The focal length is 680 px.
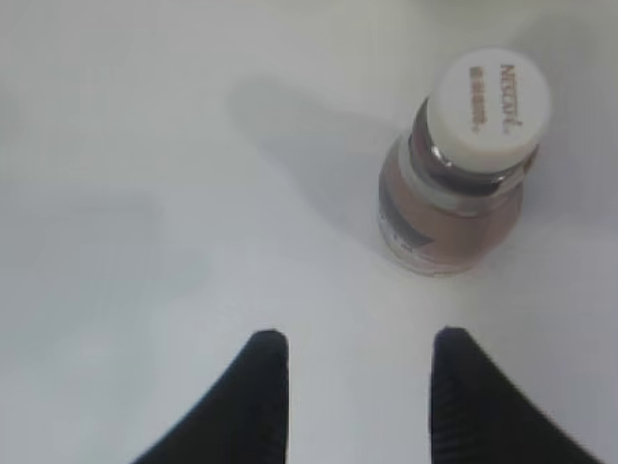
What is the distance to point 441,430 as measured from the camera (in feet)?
0.354

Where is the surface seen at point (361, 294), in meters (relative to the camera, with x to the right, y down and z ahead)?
(0.026, 0.030, 0.334)

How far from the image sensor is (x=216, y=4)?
371mm

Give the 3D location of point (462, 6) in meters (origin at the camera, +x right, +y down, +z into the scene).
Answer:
(0.082, -0.121, 0.358)

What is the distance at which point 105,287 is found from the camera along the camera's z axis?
347 millimetres

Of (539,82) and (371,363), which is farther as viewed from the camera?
(371,363)

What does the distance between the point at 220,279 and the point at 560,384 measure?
0.558ft

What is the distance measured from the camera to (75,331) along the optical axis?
344mm

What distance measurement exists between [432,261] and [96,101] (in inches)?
7.98

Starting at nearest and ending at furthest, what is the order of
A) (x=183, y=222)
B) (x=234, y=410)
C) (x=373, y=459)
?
(x=234, y=410)
(x=373, y=459)
(x=183, y=222)

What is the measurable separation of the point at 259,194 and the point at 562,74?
0.169 m

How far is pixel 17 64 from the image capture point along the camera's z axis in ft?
1.229

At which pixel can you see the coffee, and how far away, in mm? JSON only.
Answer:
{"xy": [463, 165], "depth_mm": 187}

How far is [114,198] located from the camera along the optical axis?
0.355 metres

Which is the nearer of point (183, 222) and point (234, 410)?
point (234, 410)

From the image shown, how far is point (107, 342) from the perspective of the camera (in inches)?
13.44

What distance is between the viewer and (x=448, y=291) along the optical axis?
330 millimetres

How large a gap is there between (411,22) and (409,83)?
0.115ft
